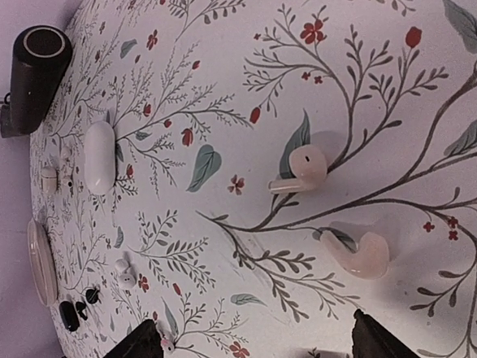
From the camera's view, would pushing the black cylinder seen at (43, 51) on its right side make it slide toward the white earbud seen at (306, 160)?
no
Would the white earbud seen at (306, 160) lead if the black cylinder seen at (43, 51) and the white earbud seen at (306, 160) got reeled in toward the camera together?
yes
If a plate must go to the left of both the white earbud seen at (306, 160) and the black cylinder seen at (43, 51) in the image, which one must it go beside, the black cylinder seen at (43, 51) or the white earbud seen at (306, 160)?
the black cylinder
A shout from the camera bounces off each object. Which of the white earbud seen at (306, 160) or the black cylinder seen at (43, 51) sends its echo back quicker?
the white earbud
